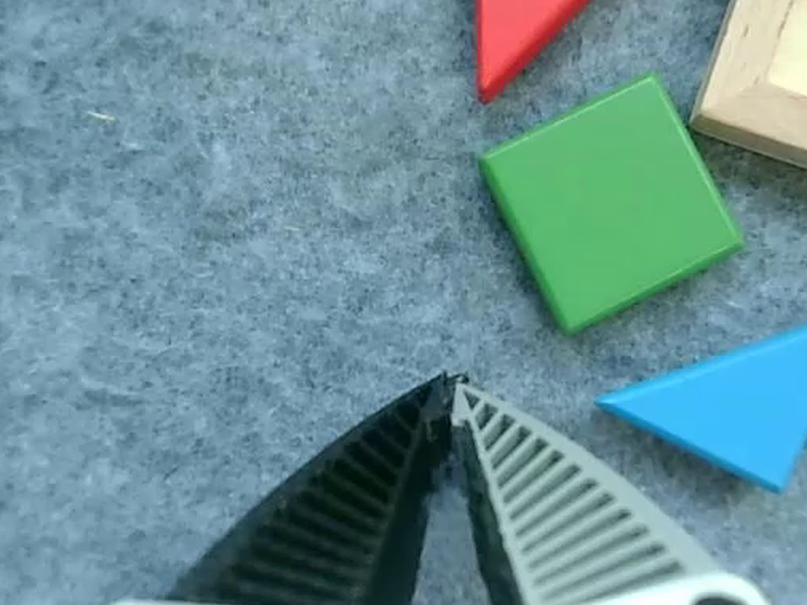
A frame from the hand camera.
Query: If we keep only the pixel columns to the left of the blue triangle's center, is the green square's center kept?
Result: yes
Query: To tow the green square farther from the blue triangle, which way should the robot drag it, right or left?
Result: left
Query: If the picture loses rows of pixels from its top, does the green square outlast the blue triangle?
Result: no
